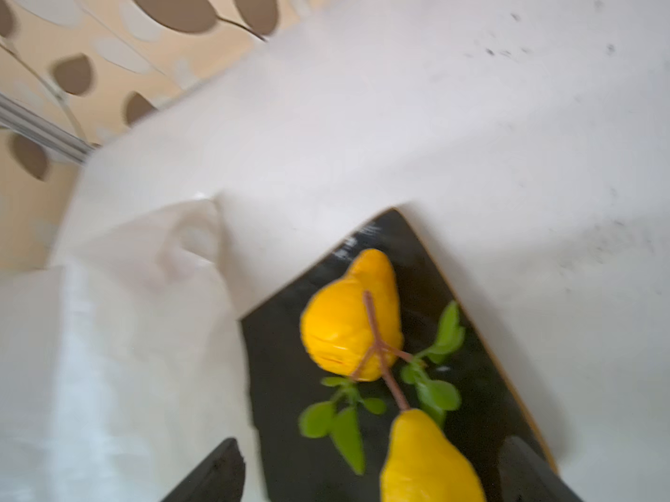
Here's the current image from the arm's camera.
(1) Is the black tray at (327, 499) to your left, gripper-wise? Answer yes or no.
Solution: Yes.
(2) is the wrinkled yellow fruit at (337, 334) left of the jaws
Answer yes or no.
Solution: Yes.
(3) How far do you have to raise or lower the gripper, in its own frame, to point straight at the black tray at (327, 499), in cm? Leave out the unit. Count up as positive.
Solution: -13.5
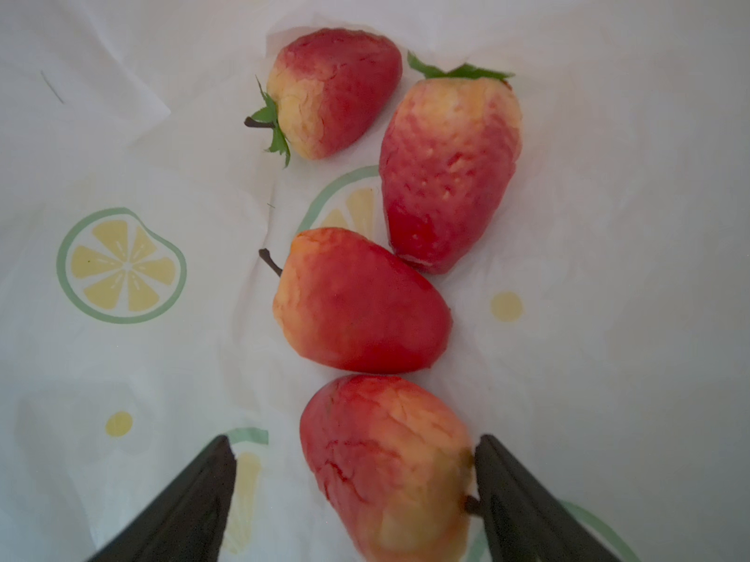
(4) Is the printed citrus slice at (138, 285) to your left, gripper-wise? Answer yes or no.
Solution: Yes.
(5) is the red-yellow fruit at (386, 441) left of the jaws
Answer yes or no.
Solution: No.
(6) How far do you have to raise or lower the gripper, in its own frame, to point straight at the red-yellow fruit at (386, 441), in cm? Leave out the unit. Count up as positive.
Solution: +0.3
